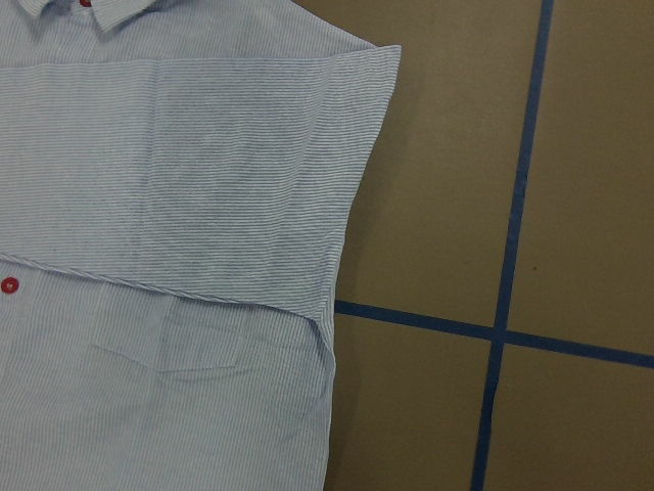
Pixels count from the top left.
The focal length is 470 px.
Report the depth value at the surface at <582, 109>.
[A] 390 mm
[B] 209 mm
[A]
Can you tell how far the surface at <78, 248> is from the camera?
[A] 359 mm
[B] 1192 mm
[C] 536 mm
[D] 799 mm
[A]
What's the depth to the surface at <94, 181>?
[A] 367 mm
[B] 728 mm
[A]
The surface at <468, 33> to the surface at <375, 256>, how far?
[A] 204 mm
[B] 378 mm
[A]
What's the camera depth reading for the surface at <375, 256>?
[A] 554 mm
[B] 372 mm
[B]
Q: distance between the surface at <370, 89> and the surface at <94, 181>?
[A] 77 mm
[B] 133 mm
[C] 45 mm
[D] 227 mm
[D]
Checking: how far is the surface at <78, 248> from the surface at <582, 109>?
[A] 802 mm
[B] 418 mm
[B]
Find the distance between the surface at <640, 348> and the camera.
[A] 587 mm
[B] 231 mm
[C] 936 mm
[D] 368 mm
[D]
